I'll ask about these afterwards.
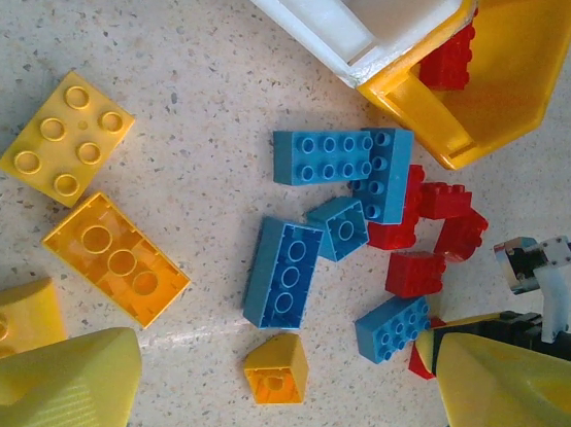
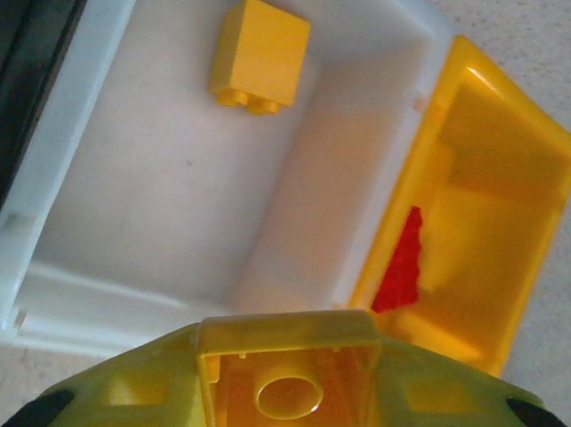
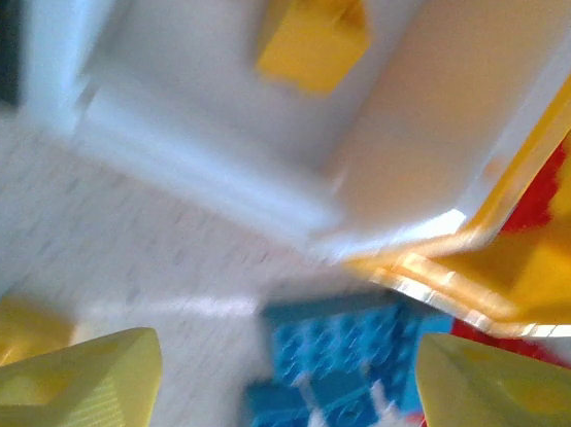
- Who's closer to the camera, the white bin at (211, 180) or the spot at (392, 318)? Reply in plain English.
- Between the white bin at (211, 180) and the spot at (392, 318), the lens is nearest to the white bin at (211, 180).
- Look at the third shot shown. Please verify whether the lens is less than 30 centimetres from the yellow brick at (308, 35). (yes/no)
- yes
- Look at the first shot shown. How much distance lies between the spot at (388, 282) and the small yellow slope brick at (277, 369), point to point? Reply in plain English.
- A string stretched from the spot at (388, 282) to the small yellow slope brick at (277, 369) would measure 12.3 centimetres.
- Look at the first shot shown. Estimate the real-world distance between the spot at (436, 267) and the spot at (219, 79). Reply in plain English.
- The spot at (436, 267) and the spot at (219, 79) sit about 22.8 centimetres from each other.
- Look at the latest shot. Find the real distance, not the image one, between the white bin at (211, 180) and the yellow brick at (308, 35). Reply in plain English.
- distance from the white bin at (211, 180) to the yellow brick at (308, 35) is roughly 5.9 centimetres
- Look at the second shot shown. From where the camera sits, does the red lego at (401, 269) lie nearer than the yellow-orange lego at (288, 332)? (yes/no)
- no
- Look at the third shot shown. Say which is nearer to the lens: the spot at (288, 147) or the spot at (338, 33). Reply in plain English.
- Out of the spot at (288, 147) and the spot at (338, 33), closest to the camera is the spot at (338, 33).
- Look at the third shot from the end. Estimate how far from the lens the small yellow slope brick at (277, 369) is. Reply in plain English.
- Seen from the camera, the small yellow slope brick at (277, 369) lies at a depth of 25.3 centimetres.
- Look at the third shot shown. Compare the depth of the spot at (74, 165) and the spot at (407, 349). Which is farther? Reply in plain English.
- Of the spot at (74, 165) and the spot at (407, 349), the more distant from the viewpoint is the spot at (407, 349).
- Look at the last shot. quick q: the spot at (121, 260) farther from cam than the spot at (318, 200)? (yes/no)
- yes
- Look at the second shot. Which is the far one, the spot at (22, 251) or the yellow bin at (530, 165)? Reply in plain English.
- In terms of distance to the camera, between the spot at (22, 251) and the yellow bin at (530, 165) the larger belongs to the yellow bin at (530, 165).
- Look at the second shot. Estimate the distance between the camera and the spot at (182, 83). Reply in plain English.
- The estimated depth of the spot at (182, 83) from the camera is 18.9 centimetres.
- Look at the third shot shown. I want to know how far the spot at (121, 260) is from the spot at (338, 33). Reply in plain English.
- Between the spot at (121, 260) and the spot at (338, 33), the distance is 12.7 centimetres.
